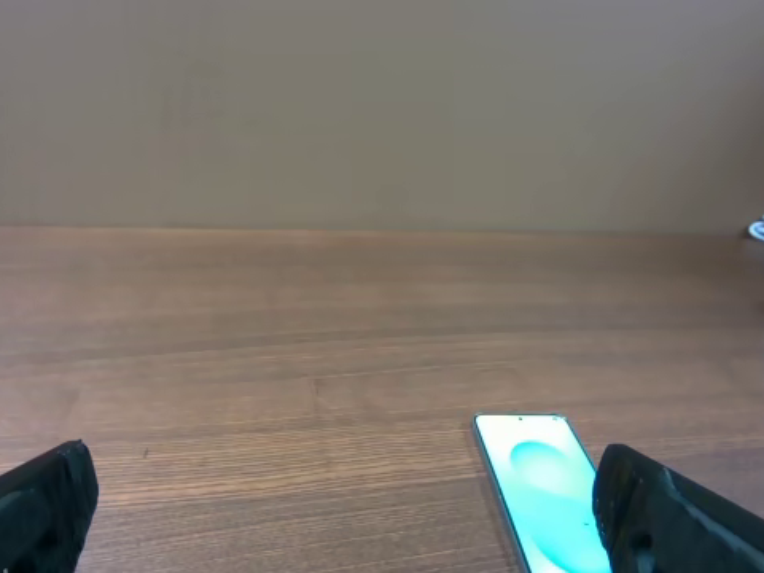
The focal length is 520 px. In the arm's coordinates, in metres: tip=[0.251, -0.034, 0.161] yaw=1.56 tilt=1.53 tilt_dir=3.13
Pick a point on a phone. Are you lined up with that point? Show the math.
Phone: pixel (543, 484)
Going straight down, the gripper lands: below the image
Error right in the image: about 0.134 m
Error up in the image: about 0.150 m
Image right, in the arm's axes = (cos(yaw), sin(yaw)) = (cos(1.56), sin(1.56)) = (0.011, 1.000)
Image up, in the arm's axes = (-sin(yaw), cos(yaw)) = (-1.000, 0.011)
Move = error right * image right + error up * image up = 0.134 * (0.011, 1.000) + 0.150 * (-1.000, 0.011) = (-0.149, 0.136) m
Target = tip + move = (0.251, -0.034) + (-0.149, 0.136) = (0.102, 0.102) m
Distance to move = sqrt((-0.149)^2 + 0.136^2) = 0.202 m
Lined up (within 0.02 m)? 0.202 >= 0.02, so no
